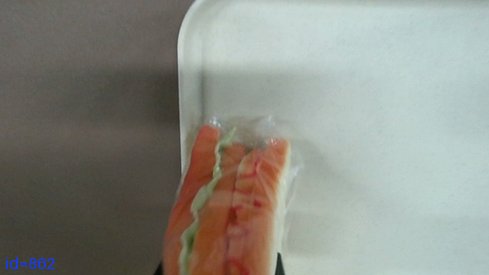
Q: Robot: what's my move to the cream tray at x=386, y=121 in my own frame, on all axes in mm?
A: right: 85 millimeters, then up: 70 millimeters, then forward: 26 millimeters
